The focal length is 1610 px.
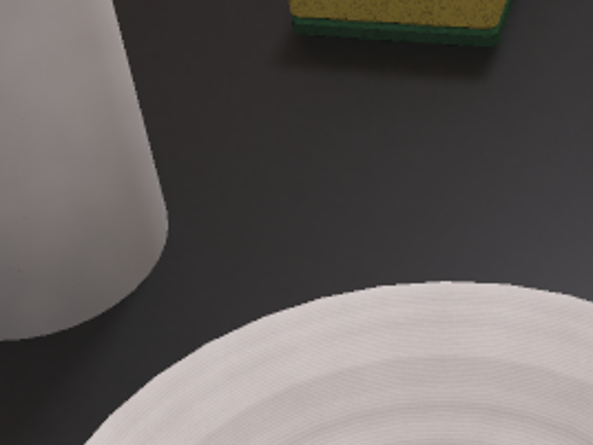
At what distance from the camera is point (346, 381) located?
0.390 meters

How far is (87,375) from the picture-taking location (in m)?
0.423

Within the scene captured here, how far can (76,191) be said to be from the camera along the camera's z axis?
1.361 ft

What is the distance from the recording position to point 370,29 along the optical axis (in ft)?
1.690
